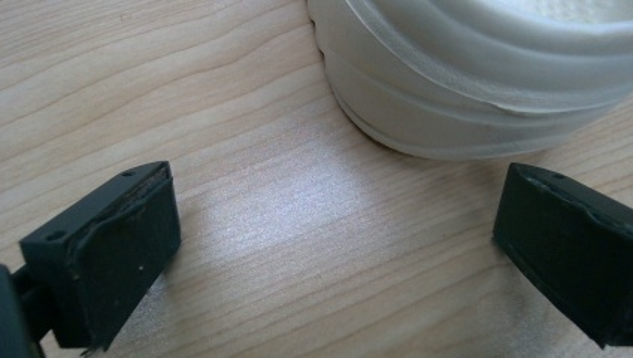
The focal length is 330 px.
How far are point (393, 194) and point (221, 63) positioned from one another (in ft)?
0.266

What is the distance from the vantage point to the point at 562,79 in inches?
2.75

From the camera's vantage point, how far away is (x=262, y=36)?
12.9 centimetres

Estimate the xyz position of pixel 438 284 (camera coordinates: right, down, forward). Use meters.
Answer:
(0.037, 0.032, 0.098)

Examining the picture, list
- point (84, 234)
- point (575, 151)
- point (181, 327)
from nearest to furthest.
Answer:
point (84, 234) → point (181, 327) → point (575, 151)

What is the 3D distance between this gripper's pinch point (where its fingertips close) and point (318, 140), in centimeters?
1.8

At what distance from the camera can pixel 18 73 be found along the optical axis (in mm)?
119

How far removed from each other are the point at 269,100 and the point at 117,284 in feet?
0.254

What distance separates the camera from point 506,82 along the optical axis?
72 mm

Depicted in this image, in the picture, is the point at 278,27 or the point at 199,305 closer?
the point at 199,305

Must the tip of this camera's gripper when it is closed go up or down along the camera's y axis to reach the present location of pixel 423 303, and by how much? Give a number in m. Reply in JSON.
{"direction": "down", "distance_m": 0.035}

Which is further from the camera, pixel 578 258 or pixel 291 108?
pixel 291 108

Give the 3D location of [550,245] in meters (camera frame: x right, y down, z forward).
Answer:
(0.052, 0.015, 0.072)

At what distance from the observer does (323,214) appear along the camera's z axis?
10.4 cm

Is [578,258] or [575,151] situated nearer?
[578,258]

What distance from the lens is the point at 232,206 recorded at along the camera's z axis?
10.4 cm

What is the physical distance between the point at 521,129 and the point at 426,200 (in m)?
0.036

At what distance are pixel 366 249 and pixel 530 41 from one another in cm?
6.7

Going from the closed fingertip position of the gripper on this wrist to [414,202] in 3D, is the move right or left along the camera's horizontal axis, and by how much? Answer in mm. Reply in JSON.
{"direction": "right", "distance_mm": 22}

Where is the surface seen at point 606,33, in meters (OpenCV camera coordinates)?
(0.056, -0.028, 0.062)

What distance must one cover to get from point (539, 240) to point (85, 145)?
0.453 feet

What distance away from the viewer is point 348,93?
0.096 meters

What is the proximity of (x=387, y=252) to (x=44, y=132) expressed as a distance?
123mm

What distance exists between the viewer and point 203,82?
12.1 centimetres

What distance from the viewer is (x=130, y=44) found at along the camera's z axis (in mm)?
126

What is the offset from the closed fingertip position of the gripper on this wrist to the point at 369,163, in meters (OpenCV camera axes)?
(0.008, -0.007, 0.000)

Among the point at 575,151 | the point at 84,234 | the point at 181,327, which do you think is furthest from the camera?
the point at 575,151
